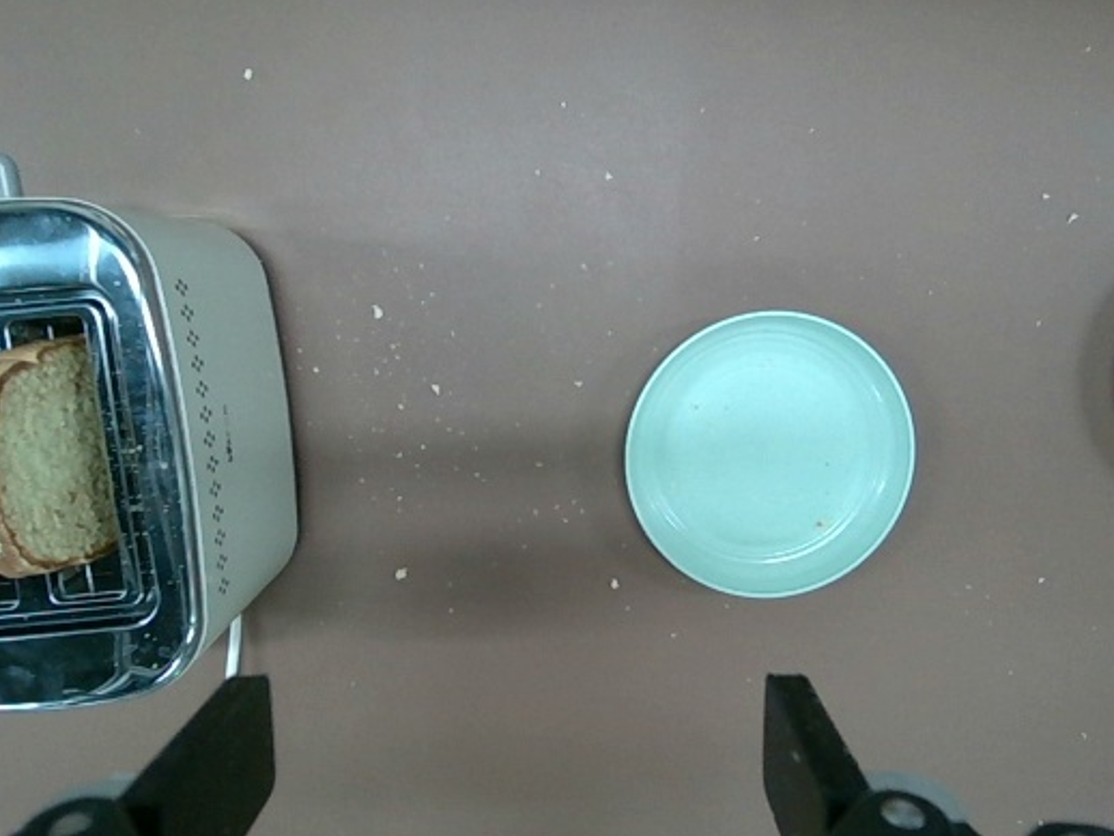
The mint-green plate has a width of 8 inches.
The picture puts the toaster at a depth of 15 inches.
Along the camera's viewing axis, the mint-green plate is 23 inches out.
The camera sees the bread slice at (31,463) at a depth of 14 inches.
